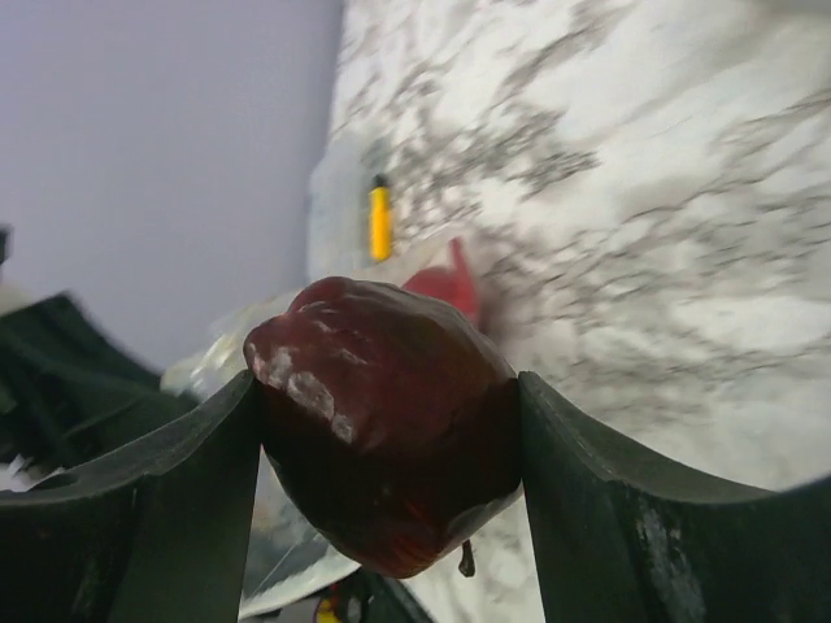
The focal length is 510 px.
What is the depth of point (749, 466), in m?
0.231
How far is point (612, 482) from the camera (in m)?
0.069
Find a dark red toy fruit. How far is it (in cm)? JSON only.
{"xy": [391, 441], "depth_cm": 11.3}
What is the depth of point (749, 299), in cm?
23.8
